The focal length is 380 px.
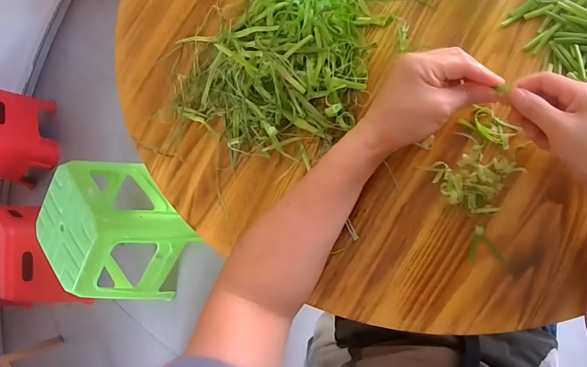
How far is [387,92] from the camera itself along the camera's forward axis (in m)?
0.288

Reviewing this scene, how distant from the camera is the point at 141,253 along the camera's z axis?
1.058 metres

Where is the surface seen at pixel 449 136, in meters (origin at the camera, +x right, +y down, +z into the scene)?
(0.149, -0.045, 0.337)

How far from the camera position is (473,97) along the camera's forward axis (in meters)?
0.280

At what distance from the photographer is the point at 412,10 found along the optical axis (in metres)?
0.359

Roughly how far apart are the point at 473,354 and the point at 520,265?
0.490ft

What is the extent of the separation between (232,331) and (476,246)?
233 mm

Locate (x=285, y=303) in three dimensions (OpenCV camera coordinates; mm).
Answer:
(-11, 111, 340)

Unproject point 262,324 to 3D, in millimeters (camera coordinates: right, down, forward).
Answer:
(-31, 121, 310)

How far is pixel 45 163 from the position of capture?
123.7 centimetres

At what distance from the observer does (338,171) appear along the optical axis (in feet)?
1.032

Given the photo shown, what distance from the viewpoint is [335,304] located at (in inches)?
14.19

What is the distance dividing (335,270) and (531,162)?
0.216 m

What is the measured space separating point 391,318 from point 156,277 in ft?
3.188

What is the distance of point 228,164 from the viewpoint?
0.418 meters

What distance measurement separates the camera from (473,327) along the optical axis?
312 mm
